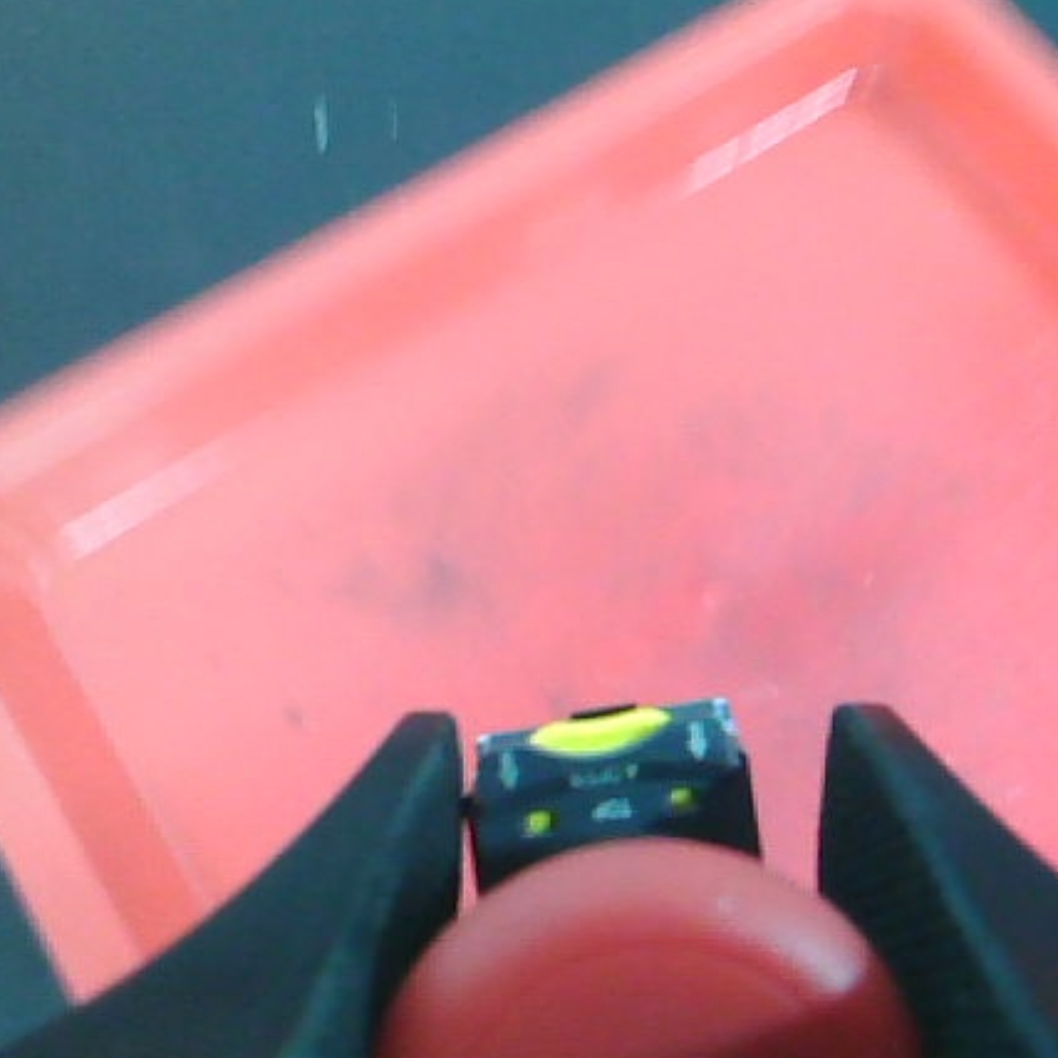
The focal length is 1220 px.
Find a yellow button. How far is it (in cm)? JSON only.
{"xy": [610, 732], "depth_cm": 11.6}
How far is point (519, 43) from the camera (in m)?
0.39
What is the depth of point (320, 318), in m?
0.32
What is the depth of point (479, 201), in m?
0.33
